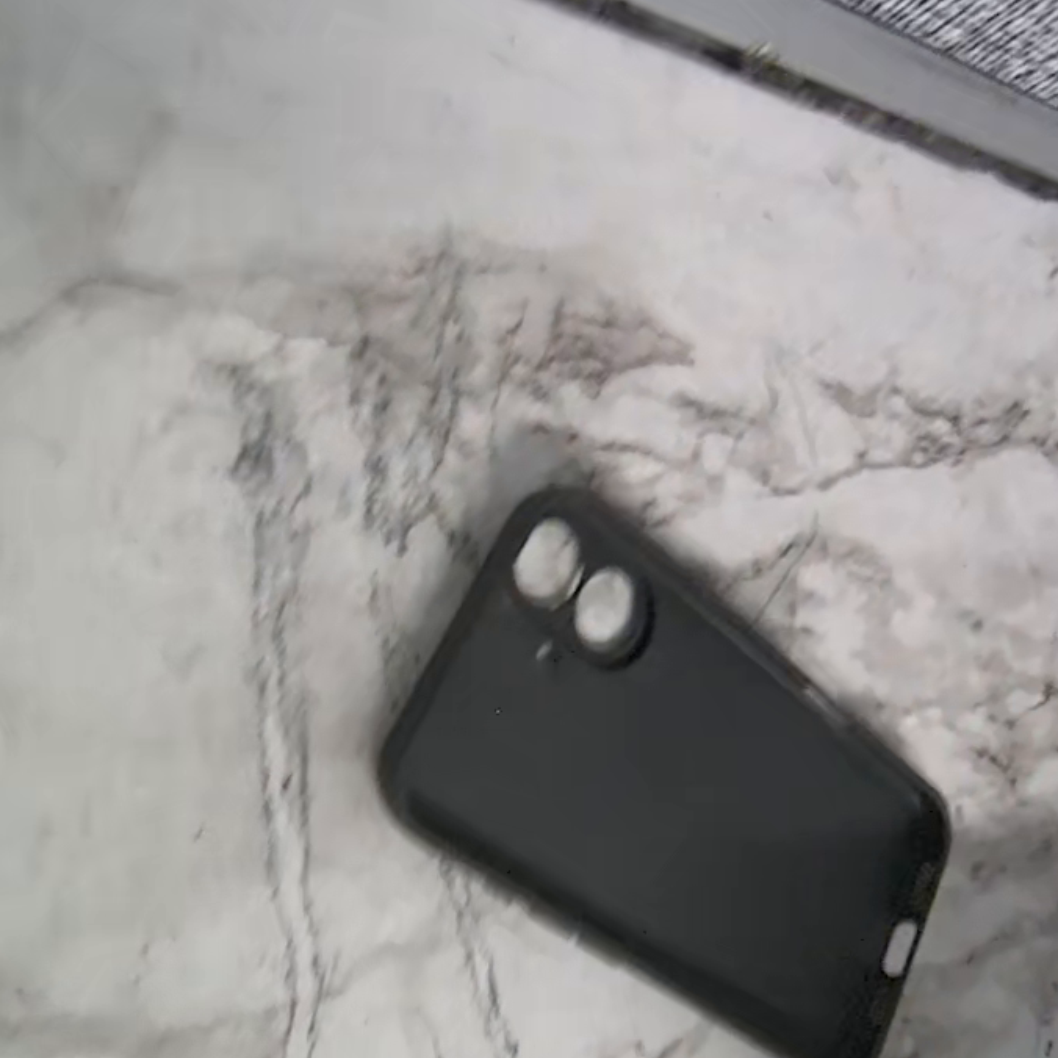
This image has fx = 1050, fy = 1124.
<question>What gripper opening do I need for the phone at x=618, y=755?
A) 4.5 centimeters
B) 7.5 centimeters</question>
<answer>B</answer>
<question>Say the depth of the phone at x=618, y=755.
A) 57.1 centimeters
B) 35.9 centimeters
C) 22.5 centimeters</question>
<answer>C</answer>
